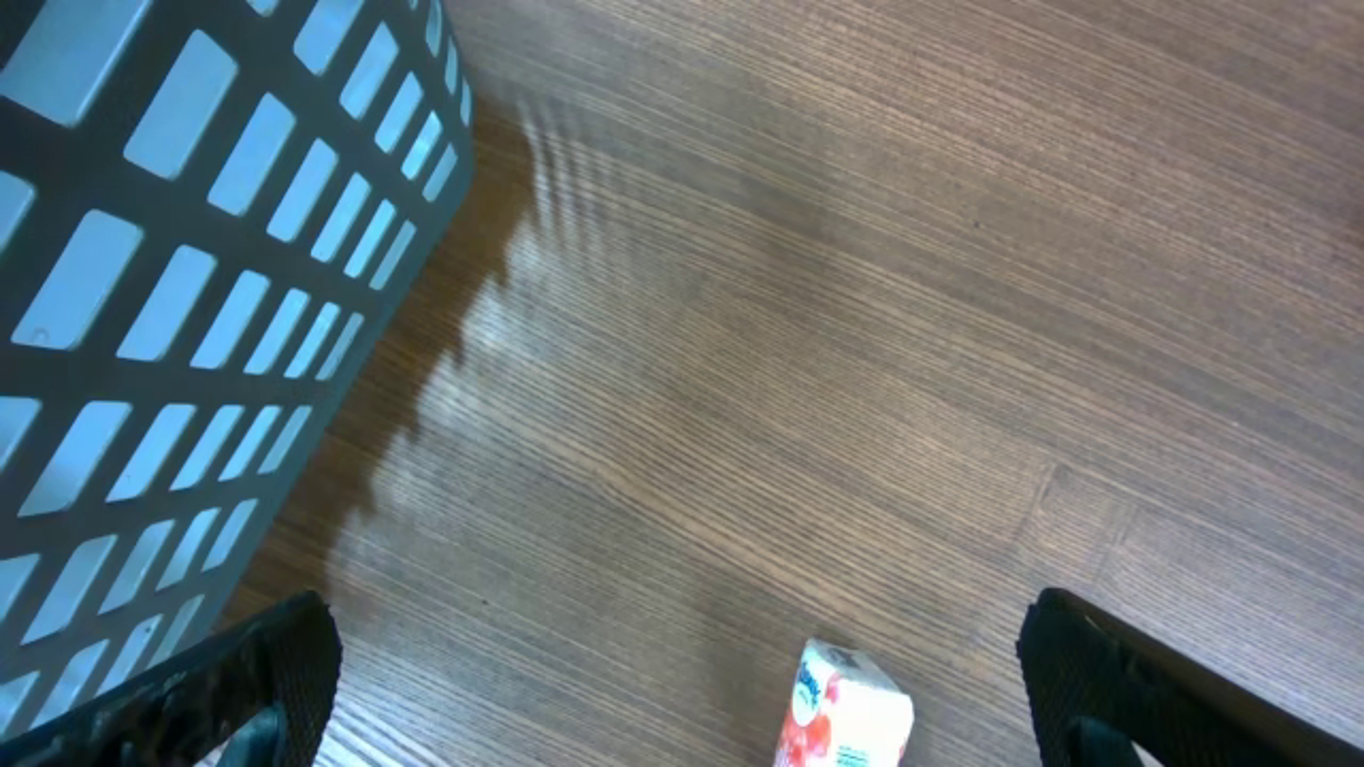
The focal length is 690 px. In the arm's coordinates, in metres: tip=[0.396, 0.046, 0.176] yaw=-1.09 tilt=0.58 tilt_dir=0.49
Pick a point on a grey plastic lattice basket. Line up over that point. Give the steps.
Grey plastic lattice basket: at (239, 152)
Where the gripper would land: (685, 527)
Error right in the image ≈ -0.093 m
Error up in the image ≈ 0.087 m
Image right, in the arm's axes = (cos(yaw), sin(yaw)) = (cos(-1.09), sin(-1.09)) = (0.462, -0.887)
Image up, in the arm's axes = (-sin(yaw), cos(yaw)) = (0.887, 0.462)
Move = error right × image right + error up × image up = -0.093 × (0.462, -0.887) + 0.087 × (0.887, 0.462) = (0.034, 0.123) m
Target = tip + move = (0.396, 0.046) + (0.034, 0.123) = (0.430, 0.169) m
Distance to move = √(0.034² + 0.123²) = 0.128 m
Lined up before moving (within 0.02 m)? 0.128 ≥ 0.02, so no
